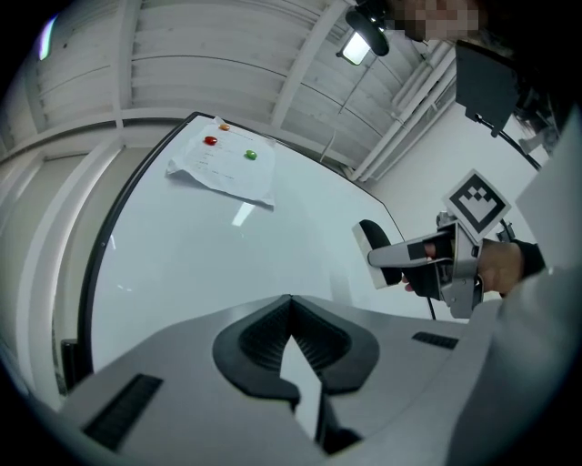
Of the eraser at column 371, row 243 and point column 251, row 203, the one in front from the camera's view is the eraser at column 371, row 243.
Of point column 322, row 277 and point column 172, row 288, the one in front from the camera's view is point column 172, row 288.
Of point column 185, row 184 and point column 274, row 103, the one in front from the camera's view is point column 185, row 184.
